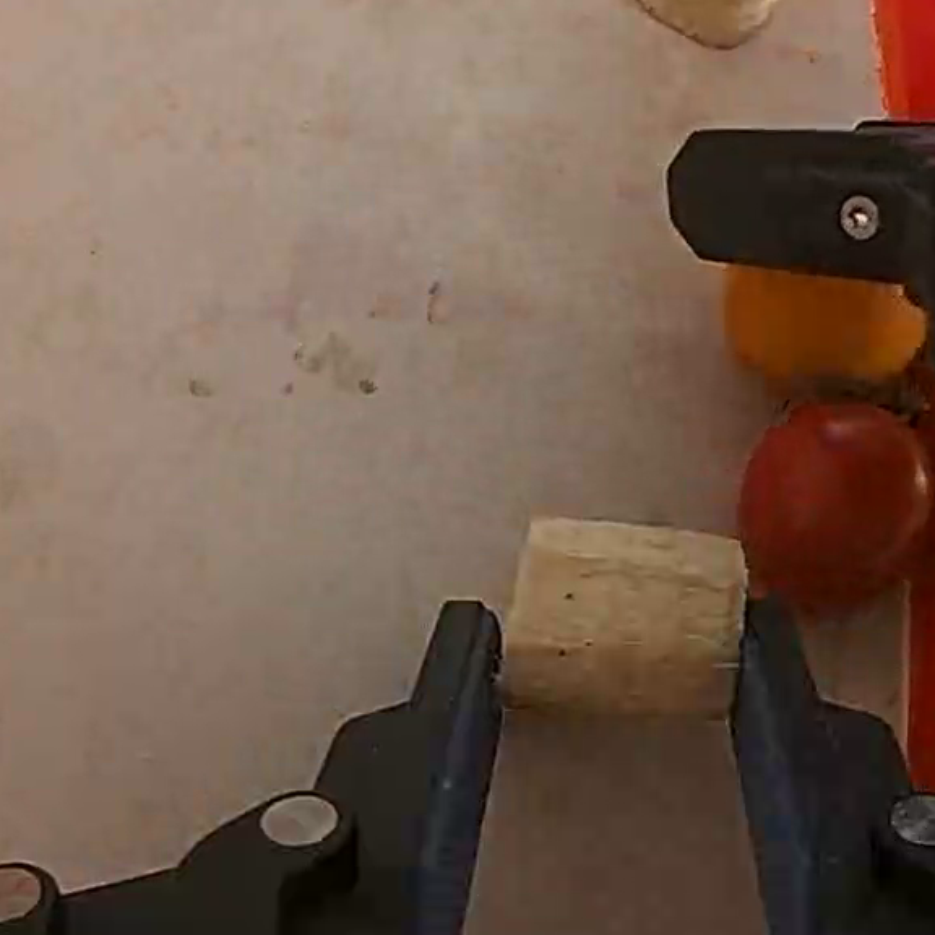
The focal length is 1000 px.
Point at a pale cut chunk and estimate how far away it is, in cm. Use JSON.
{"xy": [629, 616], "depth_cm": 11.0}
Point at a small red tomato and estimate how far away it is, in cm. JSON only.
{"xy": [836, 484], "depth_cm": 13.6}
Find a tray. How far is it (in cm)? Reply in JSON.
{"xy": [114, 271], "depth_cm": 13.1}
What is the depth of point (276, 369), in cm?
13.5
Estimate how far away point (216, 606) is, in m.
0.12
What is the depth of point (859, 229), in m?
0.12
